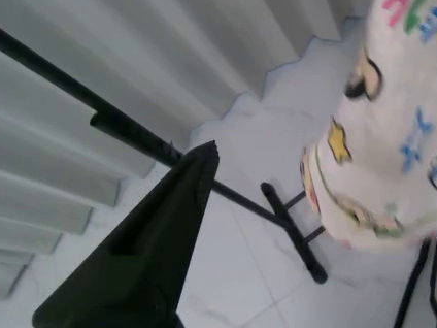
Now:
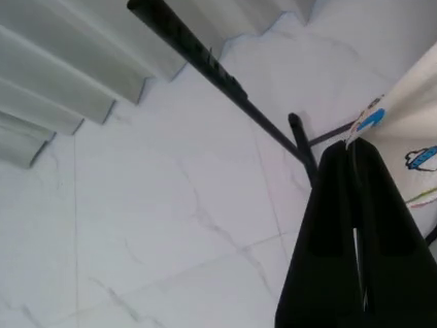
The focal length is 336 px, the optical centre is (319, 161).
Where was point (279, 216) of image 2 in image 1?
[271, 284]
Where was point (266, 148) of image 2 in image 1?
[246, 221]
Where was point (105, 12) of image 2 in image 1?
[73, 129]
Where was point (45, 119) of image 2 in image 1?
[22, 242]
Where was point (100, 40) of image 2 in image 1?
[71, 155]
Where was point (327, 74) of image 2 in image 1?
[289, 140]
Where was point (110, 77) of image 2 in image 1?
[85, 187]
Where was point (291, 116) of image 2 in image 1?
[263, 185]
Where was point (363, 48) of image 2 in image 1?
[316, 111]
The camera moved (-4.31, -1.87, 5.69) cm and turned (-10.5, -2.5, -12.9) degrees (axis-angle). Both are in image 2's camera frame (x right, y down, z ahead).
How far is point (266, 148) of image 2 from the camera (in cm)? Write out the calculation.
Same point in image 1: (246, 221)
Lens distortion: small
Corrected for the turn = (246, 221) rotated by (10.5, 2.5, 12.9) degrees = (257, 143)
Disparity in x = 257 - 266 = -9 px, too small to triangulate
Depth by eye ≈ 118.2 cm
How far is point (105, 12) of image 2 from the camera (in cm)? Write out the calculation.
Same point in image 1: (73, 129)
Lens distortion: small
Corrected for the turn = (73, 129) rotated by (10.5, 2.5, 12.9) degrees = (104, 13)
Disparity in x = 104 - 105 = -1 px, too small to triangulate
Depth by eye ≈ 107.4 cm
